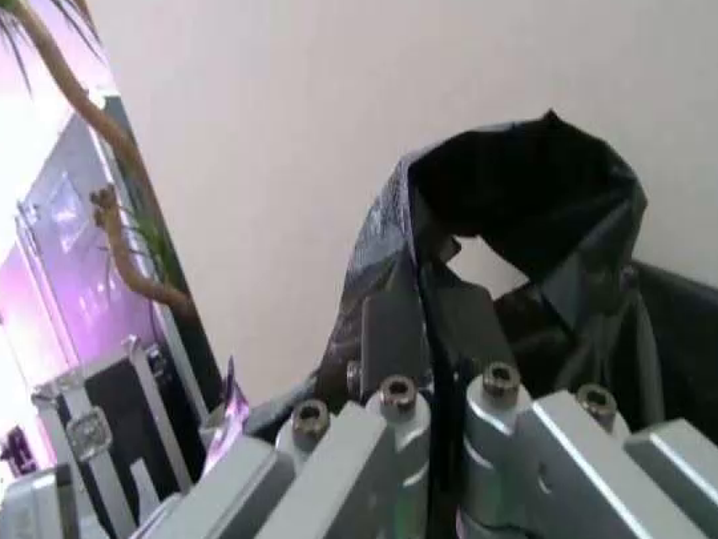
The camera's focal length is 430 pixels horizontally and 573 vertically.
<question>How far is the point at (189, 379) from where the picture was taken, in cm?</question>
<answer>The point at (189, 379) sits about 145.2 centimeters away.</answer>
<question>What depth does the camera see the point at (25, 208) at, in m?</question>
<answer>Maybe 1.778 meters.</answer>
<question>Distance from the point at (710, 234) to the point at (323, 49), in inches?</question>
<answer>I'd say 16.7 inches.</answer>
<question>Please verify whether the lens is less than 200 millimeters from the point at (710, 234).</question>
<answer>no</answer>
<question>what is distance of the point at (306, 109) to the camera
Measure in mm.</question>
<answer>The depth is 561 millimeters.</answer>
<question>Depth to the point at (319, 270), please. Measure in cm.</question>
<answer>Close to 60.8 centimeters.</answer>
